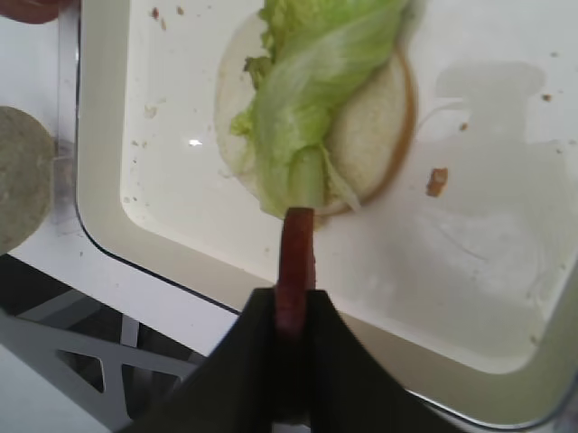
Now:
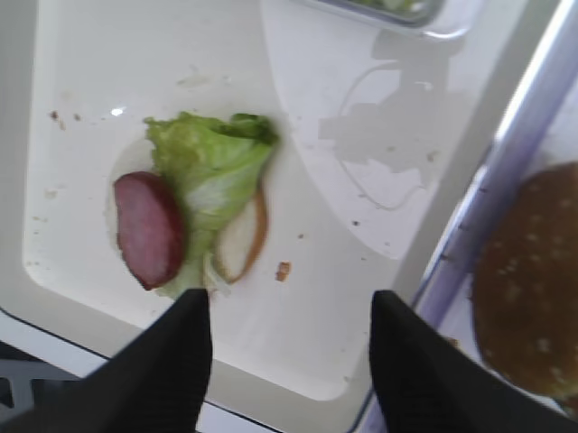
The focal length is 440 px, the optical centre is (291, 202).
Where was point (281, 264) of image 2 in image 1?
[434, 172]
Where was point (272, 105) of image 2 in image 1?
out of view
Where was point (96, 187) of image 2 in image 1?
[201, 95]
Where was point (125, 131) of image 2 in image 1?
[236, 16]
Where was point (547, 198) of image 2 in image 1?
out of view
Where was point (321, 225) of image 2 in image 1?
[497, 106]
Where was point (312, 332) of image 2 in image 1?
[478, 267]
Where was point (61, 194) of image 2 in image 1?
[163, 110]
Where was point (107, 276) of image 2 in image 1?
[212, 208]
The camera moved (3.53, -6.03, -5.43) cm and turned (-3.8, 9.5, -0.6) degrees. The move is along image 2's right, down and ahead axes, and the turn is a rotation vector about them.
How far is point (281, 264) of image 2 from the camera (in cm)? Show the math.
Match in image 1: (434, 172)
Lens distortion: small
Without the rotation = (434, 172) rotated by (3.8, -9.5, 0.6) degrees = (358, 145)
Parallax in y = 145 - 264 = -119 px
Pixels from centre = 145 - 202 = -57 px
Depth = (focal length * move down - pixels from centre * move ahead) / parallax = (440 * (-6.03) - (-57) * (-5.43)) / (-119) = (-2653.2 - 309.51) / (-119) = -2962.71 / (-119) = 24.9 cm
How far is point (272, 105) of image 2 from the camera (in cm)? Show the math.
Match in image 1: out of view, so can't triangulate
Depth by eye: about 21.9 cm
